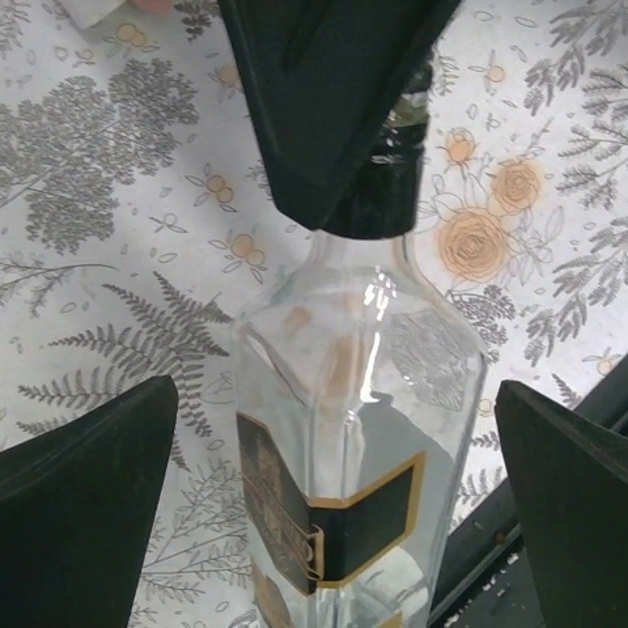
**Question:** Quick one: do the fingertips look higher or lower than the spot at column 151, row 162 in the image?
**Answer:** The fingertips are lower in the image.

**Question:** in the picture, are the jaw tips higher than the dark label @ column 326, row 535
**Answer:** Yes.

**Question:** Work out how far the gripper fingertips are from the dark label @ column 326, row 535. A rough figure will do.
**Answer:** The dark label @ column 326, row 535 is located 4 centimeters from the end effector's fingertips.

